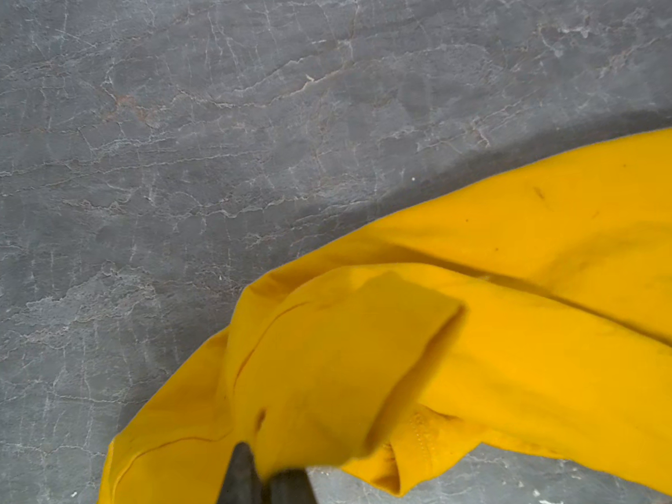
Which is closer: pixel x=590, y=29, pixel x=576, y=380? pixel x=576, y=380
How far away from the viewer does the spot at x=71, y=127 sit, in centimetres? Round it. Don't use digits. twenty-seven centimetres
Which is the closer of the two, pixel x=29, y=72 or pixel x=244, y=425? pixel x=244, y=425
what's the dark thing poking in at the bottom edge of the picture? the gripper's fingers
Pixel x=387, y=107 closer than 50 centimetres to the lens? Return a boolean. true
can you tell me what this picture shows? a gripper at the bottom edge is by a crumpled piece of yellow fabric, which looks like a garment, lying on a grey stone-look surface with pale veins.
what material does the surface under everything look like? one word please stone
